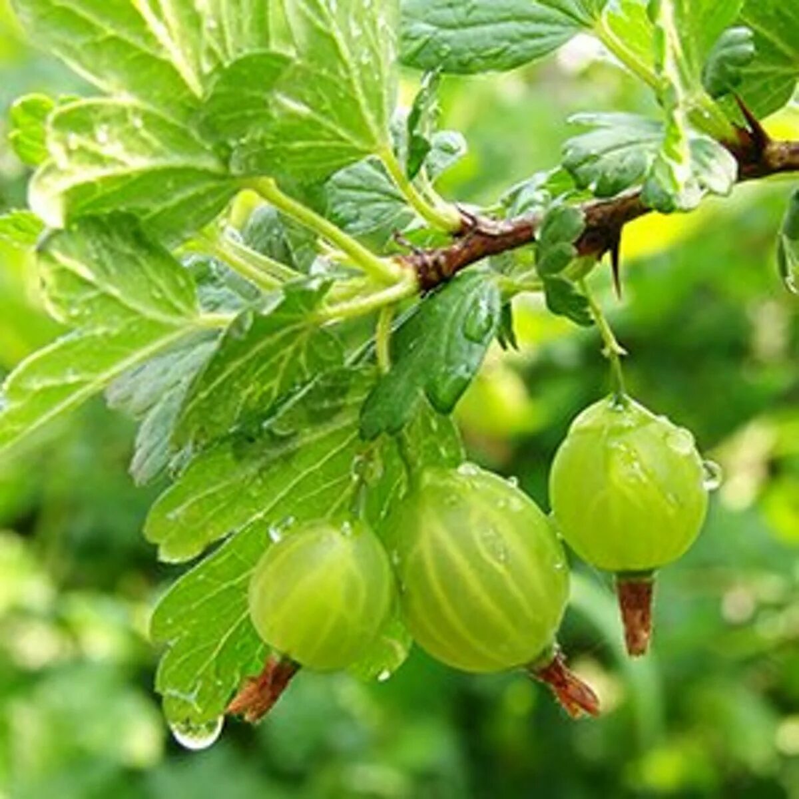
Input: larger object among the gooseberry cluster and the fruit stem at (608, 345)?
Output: The gooseberry cluster is physically larger.
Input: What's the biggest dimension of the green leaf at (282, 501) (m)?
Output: close to 0.04 m
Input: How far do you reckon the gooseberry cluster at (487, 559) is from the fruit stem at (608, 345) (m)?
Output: About 0.03 m, straight-line.
